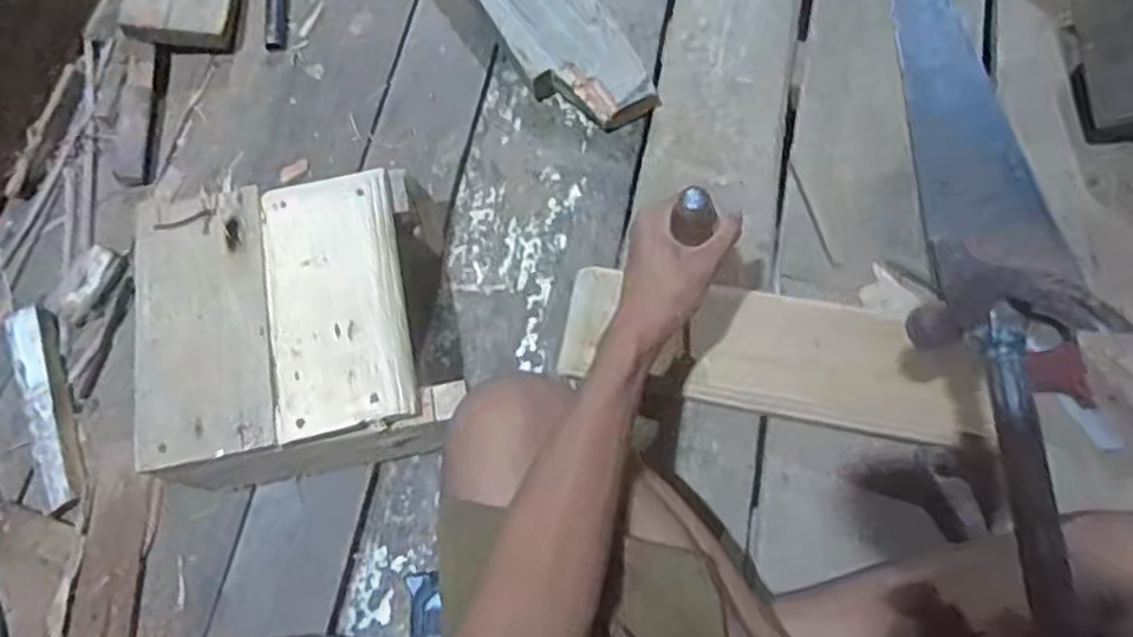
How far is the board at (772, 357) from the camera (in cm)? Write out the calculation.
Endpoints: (566, 313), (984, 395)
True span ≈ 37.7 cm
Span in the image = √((984 − 566)² + (395 − 313)²) = 426 px
Focal length ≈ 760 px
Depth = focal length × true span / span in the image = 760 × 37.7 / 426 = 67.3 cm
